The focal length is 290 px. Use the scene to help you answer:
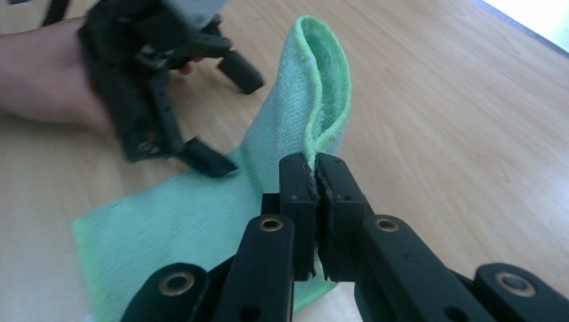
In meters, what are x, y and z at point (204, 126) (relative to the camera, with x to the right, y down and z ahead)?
(-0.069, -0.030, 0.255)

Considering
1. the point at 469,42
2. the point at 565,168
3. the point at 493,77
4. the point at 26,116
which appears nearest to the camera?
the point at 26,116

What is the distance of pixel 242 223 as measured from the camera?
0.21 m

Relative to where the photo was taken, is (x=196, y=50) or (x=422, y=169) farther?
(x=422, y=169)

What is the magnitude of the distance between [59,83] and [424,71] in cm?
32.6

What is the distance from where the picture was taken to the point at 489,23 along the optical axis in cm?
37.5

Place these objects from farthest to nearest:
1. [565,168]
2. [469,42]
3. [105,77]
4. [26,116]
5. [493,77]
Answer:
[469,42] > [493,77] > [565,168] > [26,116] > [105,77]

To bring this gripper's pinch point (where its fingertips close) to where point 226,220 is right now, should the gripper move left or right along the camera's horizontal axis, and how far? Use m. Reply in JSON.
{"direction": "left", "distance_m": 0.050}

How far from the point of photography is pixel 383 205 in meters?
0.22

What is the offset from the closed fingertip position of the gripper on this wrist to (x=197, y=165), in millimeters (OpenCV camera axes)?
(-70, -3, 96)

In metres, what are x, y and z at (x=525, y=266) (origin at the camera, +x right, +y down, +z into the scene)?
(0.170, 0.074, 0.204)

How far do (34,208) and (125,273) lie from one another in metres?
0.09

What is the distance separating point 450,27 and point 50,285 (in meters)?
0.47

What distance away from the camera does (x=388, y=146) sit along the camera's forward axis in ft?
0.83

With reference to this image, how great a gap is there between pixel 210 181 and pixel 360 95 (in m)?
0.17

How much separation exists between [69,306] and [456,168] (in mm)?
297

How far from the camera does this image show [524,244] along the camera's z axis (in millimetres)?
212

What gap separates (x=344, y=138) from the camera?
256mm

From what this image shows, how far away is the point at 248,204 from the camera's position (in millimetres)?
217

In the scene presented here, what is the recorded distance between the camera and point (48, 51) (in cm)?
18.8

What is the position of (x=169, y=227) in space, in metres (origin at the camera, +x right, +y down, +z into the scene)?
(-0.080, 0.047, 0.204)

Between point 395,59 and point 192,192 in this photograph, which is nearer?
point 192,192

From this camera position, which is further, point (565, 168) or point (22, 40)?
point (565, 168)

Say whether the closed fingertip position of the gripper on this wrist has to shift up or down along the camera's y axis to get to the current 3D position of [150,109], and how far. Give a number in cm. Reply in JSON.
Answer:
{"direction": "up", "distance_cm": 3.9}

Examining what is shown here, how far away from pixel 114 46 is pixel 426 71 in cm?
29.2

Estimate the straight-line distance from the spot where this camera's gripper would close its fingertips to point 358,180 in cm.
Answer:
13.2

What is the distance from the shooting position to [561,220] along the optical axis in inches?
8.84
